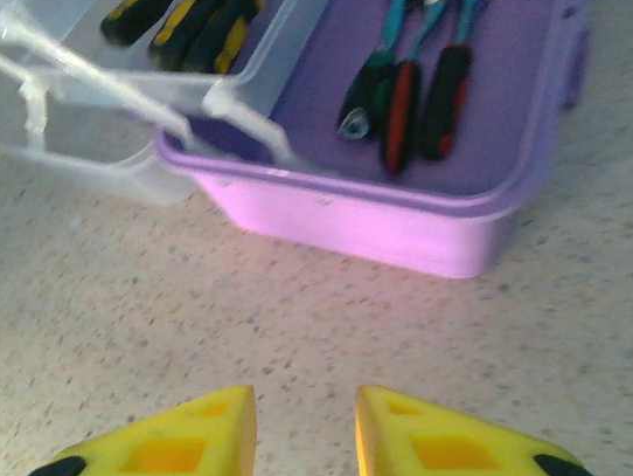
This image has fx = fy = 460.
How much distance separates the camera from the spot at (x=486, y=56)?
The spot at (x=486, y=56) sits about 25.7 cm away.
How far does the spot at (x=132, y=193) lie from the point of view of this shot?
Estimated at 26.4 cm.
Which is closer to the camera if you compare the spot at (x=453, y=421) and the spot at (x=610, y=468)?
Going with the spot at (x=453, y=421).
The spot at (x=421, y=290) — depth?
Somewhere near 20.8 cm.
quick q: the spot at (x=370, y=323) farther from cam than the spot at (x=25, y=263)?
no
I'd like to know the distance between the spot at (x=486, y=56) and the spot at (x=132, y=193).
Estimated: 21.6 cm.
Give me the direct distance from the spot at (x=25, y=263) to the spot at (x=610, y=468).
31.7 cm or so.
